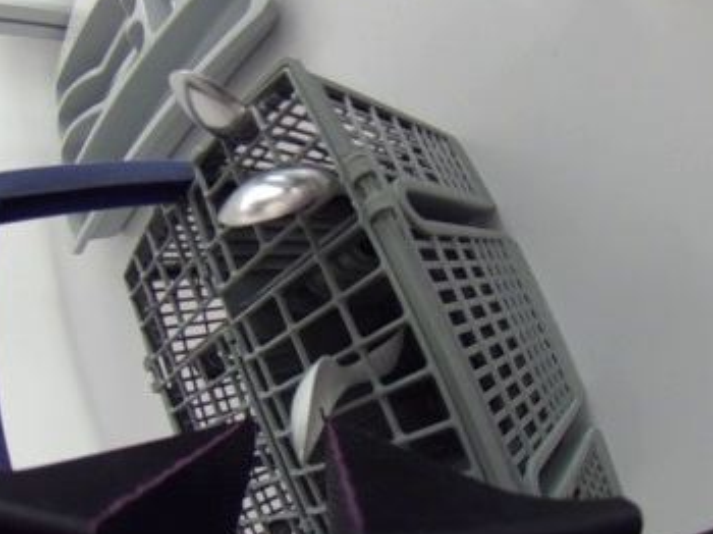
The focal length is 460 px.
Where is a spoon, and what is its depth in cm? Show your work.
Pixel: (290, 188)
Opposite edges: (218, 213), (330, 175)
Size in pixels = √((330 - 218)² + (213 - 175)²) = 118 px
True size ≈ 3.2 cm
Distance from the camera = focal length × true size / size in pixels = 460 × 3.2 / 118 = 12.5 cm
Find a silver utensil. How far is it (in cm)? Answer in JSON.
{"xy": [218, 111], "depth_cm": 14.0}
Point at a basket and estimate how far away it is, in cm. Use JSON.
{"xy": [259, 298], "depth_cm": 15.5}
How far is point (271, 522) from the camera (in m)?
0.168
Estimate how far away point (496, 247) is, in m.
0.183
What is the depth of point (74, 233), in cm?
47.0
